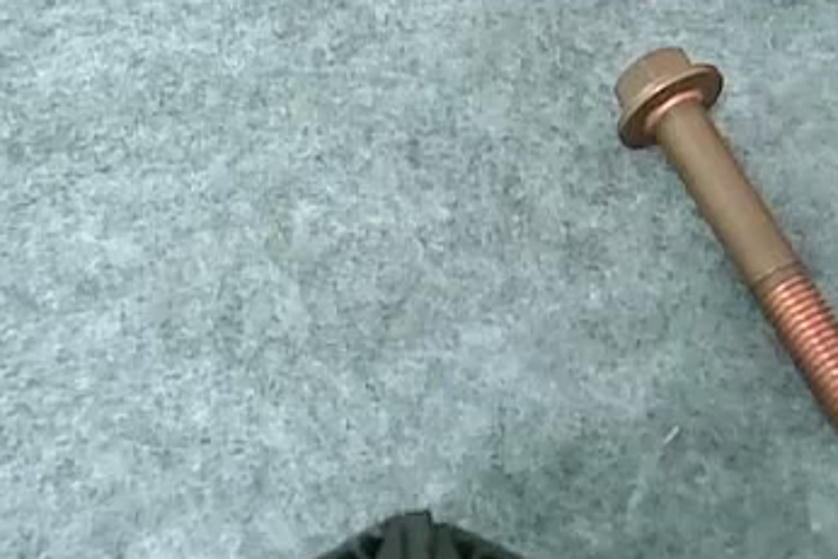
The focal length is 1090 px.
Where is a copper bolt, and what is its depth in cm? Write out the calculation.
Position in the image: (664, 93)
Edge pixels: (644, 56), (830, 422)
Size in the image = sqrt((830 - 644)**2 + (422 - 56)**2) = 411 px
Real size ~ 7.2 cm
Distance = focal length * real size / size in the image = 1090 * 7.2 / 411 = 19.1 cm
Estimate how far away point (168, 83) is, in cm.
21.1
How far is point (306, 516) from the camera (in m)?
0.176
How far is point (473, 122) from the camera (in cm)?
20.7
